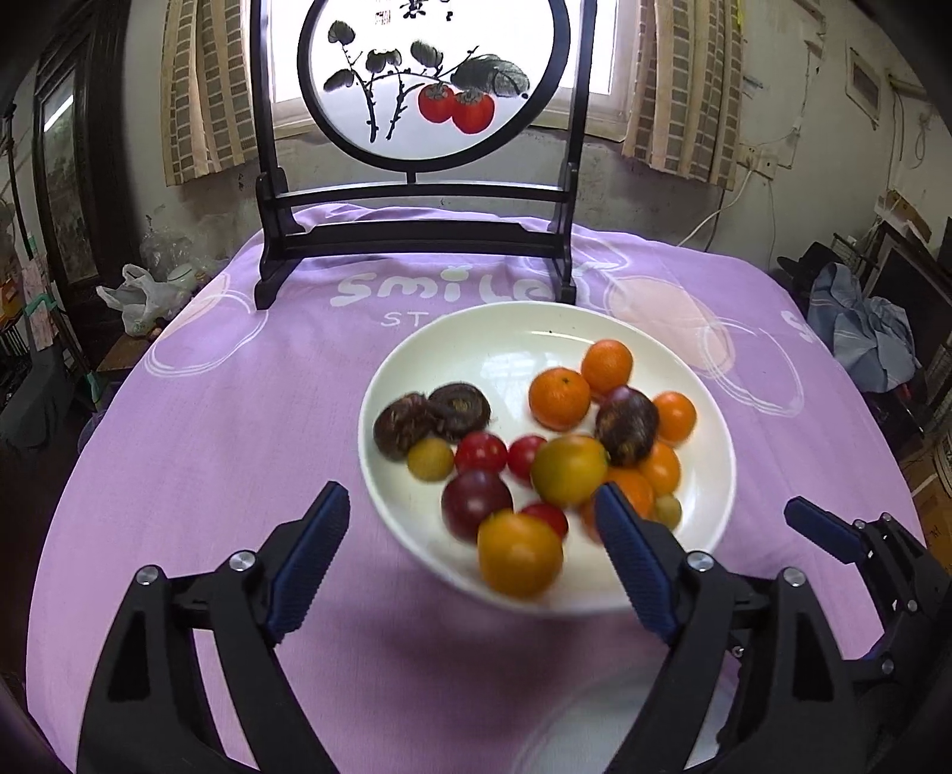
true width of the yellow-green round fruit at [431, 455]:
2.8 cm
dist the yellow-green round fruit at [431, 455] to the black stand at [289, 243]:
35.0 cm
the black stand at [289, 243] distance to camera:
38.9 cm
sensor-to-yellow-green round fruit at [431, 455] distance:
21.2 cm
distance from the orange fruit at [560, 396] to the white plate at [494, 348]:
8.8 cm
the orange fruit at [560, 396] depth from viewpoint:
23.7 cm
